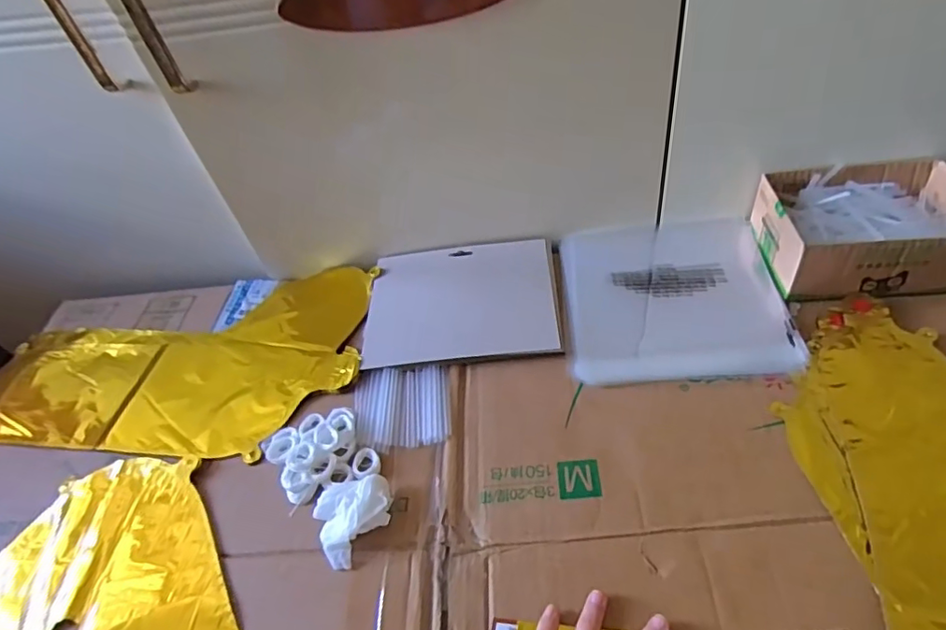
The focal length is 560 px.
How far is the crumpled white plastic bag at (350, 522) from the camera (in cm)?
43.8
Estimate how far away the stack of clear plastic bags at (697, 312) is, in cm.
58.2
